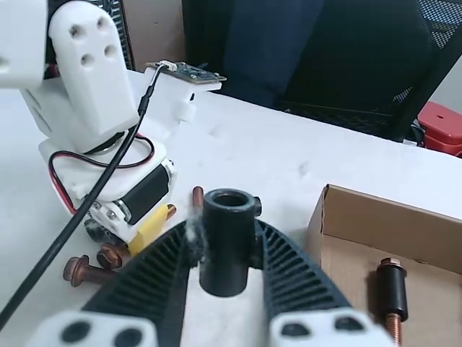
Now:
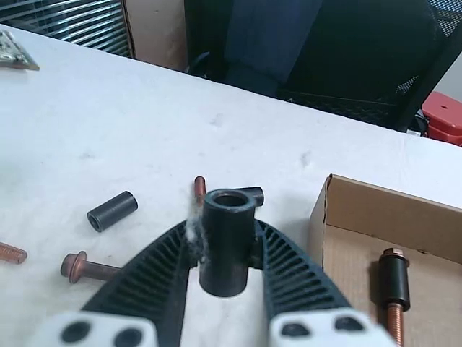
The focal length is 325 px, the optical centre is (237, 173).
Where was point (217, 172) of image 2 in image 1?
[215, 182]
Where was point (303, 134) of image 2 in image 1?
[300, 144]
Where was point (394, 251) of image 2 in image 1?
[391, 260]
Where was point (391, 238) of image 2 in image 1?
[389, 248]
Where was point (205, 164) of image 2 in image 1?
[202, 174]
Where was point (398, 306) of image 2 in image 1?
[396, 316]
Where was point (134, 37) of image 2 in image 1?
[133, 48]
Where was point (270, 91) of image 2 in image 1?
[268, 102]
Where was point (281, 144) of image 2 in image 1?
[279, 155]
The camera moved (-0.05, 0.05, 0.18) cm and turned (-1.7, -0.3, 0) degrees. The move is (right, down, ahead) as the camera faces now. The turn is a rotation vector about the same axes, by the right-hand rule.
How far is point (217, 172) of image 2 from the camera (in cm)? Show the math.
In image 1: (215, 182)
Lens distortion: small
Without the rotation = (215, 182) rotated by (1.7, 0.3, 0) degrees = (217, 172)
Disparity in x = 217 − 217 = 0 px, too small to triangulate
Depth ≈ 32.4 cm
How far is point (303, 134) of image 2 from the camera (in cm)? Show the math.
In image 1: (300, 144)
Lens distortion: small
Without the rotation = (300, 144) rotated by (1.7, 0.3, 0) degrees = (302, 134)
Disparity in x = 302 − 303 = -1 px, too small to triangulate
Depth ≈ 40.5 cm
